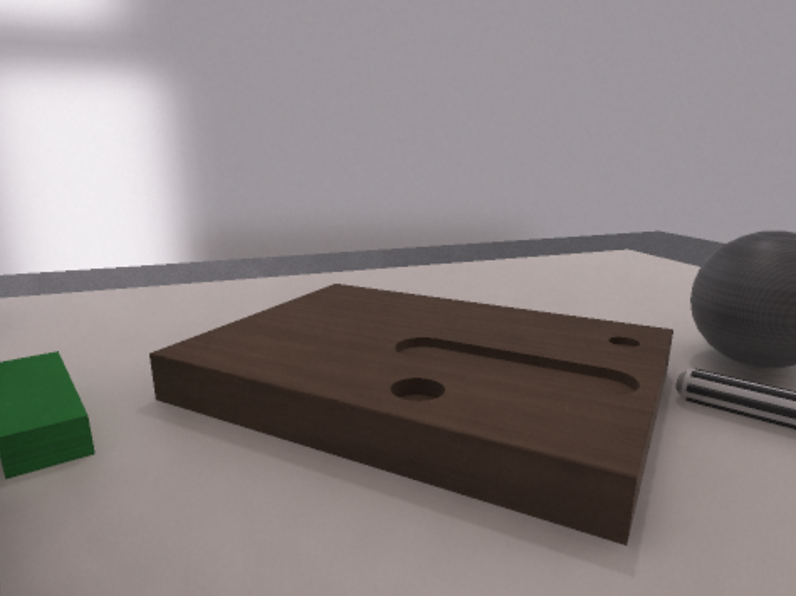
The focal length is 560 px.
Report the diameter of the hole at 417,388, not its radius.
2.0 cm
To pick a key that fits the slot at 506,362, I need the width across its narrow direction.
2.7 cm
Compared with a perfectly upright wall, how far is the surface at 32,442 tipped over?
0 deg
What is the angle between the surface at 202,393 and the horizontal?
90 deg
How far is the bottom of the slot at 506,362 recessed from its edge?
0.5 cm
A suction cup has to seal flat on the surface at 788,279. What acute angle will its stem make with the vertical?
61 deg
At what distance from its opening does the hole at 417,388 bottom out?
0.7 cm
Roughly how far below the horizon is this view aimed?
15 deg
